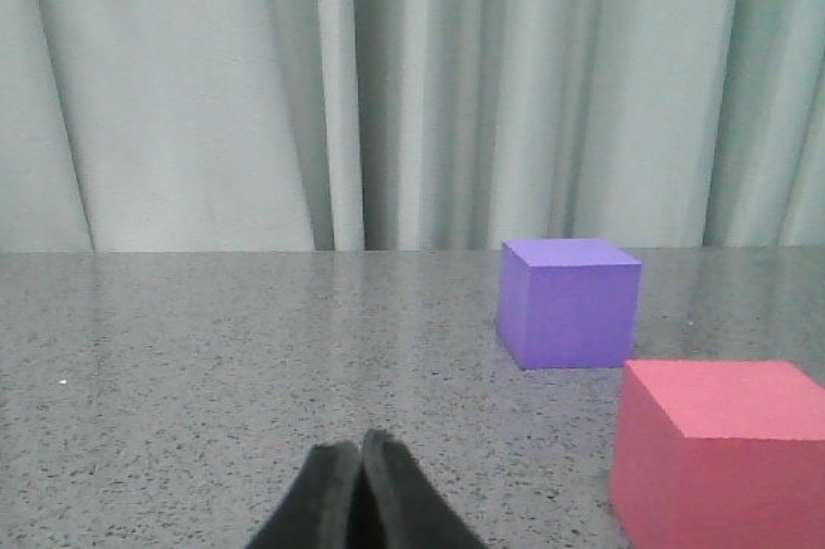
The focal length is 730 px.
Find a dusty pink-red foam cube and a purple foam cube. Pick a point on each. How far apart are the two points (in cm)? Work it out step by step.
Dusty pink-red foam cube: pixel (728, 475), depth: about 21.9 cm
Purple foam cube: pixel (567, 300), depth: about 39.4 cm
Gap across the image: about 5.7 cm
Depth gap = 39.4 - 21.9 = 17.5 cm
Straight-line distance = sqrt(gap across the image^2 + depth gap^2) = sqrt(5.7^2 + 17.5^2) = 18.4 cm
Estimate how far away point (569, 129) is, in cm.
66.1
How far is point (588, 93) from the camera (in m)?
0.655
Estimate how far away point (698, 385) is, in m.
0.249
